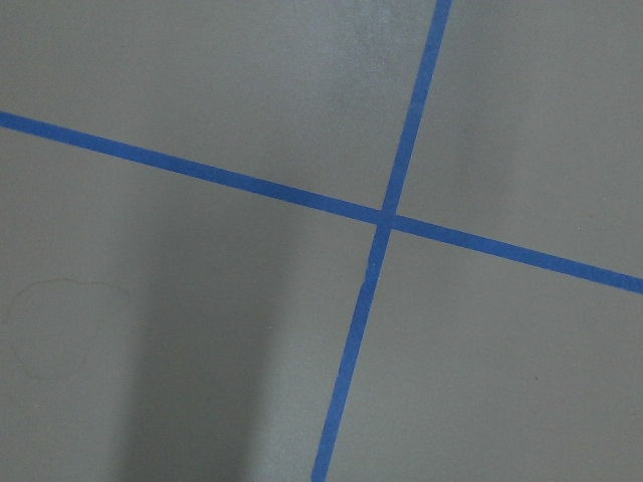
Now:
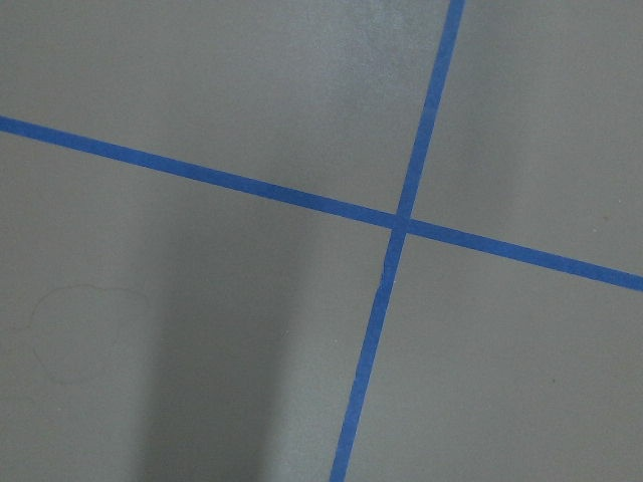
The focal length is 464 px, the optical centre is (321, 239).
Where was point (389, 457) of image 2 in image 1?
[372, 454]
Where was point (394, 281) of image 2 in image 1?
[378, 277]
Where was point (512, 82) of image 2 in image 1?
[499, 79]
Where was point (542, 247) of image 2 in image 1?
[526, 244]
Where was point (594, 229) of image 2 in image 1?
[578, 227]
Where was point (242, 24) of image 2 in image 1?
[227, 15]
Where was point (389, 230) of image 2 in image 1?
[374, 226]
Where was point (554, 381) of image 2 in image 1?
[537, 378]
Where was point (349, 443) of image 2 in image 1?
[331, 440]
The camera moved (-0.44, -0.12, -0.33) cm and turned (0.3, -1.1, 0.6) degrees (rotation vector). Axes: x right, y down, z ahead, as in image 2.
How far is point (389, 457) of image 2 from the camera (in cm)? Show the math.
Same point in image 1: (372, 454)
Lens distortion: small
Without the rotation = (372, 454) rotated by (-0.3, 1.1, -0.6) degrees = (383, 457)
Parallax in x = 383 - 389 = -6 px, too small to triangulate
Estimated depth ≈ 31.5 cm
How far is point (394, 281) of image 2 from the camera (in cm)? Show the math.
Same point in image 1: (378, 277)
Lens distortion: small
Without the rotation = (378, 277) rotated by (-0.3, 1.1, -0.6) degrees = (388, 279)
Parallax in x = 388 - 394 = -6 px, too small to triangulate
Estimated depth ≈ 31.5 cm
